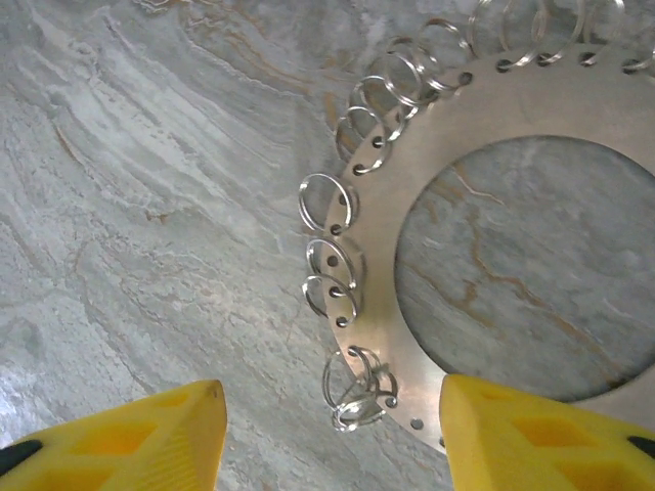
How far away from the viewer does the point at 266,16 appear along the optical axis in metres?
0.149

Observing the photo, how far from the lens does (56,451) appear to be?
6.2cm

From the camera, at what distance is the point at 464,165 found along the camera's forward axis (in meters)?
0.132

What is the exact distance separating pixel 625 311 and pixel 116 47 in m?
0.218

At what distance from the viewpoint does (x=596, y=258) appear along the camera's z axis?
12.3cm

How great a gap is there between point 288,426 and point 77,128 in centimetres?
16.3

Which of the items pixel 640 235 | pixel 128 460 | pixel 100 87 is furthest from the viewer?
pixel 100 87

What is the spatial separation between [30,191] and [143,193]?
7.0 centimetres

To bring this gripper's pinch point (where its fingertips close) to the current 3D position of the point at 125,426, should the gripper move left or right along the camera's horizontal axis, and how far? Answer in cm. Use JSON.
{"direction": "left", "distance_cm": 3.8}

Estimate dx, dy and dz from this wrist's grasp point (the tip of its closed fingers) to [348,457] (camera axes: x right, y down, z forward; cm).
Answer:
(0.7, 4.7, 6.1)

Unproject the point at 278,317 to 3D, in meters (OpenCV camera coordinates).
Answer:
(-0.020, 0.028, 0.158)

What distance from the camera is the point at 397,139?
0.138 meters

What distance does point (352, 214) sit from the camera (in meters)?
0.144

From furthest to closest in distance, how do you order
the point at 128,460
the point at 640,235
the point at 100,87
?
the point at 100,87
the point at 640,235
the point at 128,460

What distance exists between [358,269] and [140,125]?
0.113m

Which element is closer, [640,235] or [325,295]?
[640,235]

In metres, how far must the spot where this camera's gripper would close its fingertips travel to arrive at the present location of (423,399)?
0.063

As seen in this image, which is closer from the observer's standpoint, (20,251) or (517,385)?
(517,385)

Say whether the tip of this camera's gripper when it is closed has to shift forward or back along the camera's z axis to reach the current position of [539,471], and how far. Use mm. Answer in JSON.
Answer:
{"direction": "back", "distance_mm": 38}

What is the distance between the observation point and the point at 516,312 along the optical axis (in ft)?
0.430

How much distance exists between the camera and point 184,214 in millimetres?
168

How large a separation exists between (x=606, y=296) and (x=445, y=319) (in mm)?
49

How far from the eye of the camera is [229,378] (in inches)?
6.61

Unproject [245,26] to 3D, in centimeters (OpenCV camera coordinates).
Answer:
(-3.2, -8.5, 15.2)

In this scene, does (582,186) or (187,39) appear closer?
(582,186)

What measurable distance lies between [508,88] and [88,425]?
0.461ft

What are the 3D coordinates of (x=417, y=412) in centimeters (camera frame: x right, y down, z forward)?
(3.2, 6.0, 14.4)
